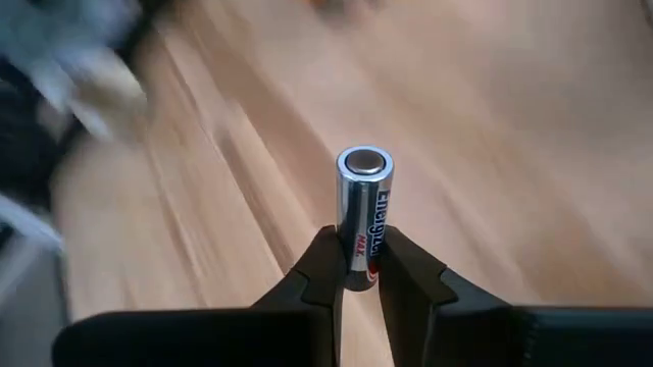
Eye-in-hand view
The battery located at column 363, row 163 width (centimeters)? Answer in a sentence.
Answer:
My estimate is 1.3 centimeters.
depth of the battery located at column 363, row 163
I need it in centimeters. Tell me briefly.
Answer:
8.2 centimeters.
